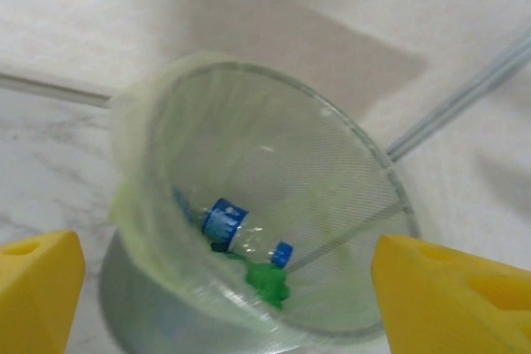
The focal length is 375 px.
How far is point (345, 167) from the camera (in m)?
0.414
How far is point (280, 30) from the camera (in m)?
0.604
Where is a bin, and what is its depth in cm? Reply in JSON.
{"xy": [146, 158], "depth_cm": 24.4}
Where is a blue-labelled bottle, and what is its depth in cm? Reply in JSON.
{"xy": [227, 221], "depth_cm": 46.7}
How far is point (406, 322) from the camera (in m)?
0.079
